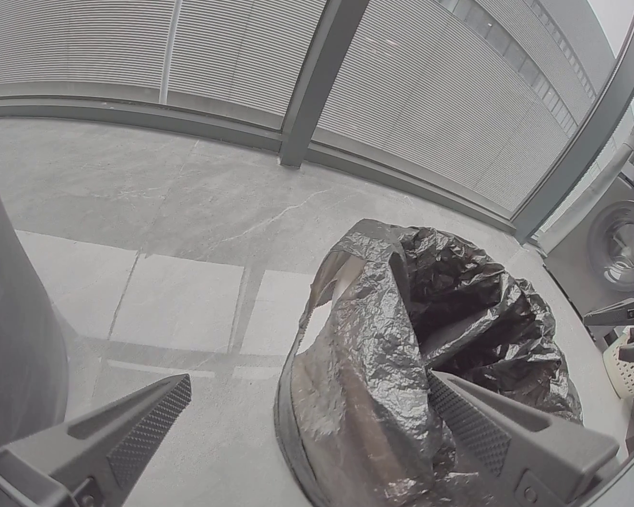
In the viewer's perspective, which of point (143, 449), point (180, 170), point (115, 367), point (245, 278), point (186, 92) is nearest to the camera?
point (143, 449)

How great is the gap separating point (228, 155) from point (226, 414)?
64.7cm

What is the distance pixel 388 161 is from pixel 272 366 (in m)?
0.902

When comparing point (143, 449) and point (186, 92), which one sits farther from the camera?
point (186, 92)

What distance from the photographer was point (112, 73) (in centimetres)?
52.5

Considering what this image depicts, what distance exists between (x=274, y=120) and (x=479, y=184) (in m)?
1.030

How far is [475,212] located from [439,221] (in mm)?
410

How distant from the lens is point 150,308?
0.969 ft

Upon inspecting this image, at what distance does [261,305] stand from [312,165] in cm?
58.4

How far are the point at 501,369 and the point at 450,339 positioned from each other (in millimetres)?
52

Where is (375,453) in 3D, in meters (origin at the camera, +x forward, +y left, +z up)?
(0.073, -0.022, -0.071)

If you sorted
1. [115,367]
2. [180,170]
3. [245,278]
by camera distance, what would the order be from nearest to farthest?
[115,367], [245,278], [180,170]

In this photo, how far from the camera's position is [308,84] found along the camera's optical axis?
0.579 m

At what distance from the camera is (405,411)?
0.080m

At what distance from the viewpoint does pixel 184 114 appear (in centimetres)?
65.8

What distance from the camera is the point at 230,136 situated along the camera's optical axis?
28.32 inches

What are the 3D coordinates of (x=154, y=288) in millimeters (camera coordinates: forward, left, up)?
(316, 235, -52)

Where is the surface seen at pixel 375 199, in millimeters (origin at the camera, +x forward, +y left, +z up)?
(808, -195, 179)

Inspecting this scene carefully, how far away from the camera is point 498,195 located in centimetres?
118.1

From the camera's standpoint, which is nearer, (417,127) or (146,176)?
(146,176)

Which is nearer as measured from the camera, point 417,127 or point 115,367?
point 115,367

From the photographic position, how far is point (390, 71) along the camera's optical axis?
2.285 feet

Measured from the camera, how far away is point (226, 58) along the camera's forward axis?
60.2 centimetres
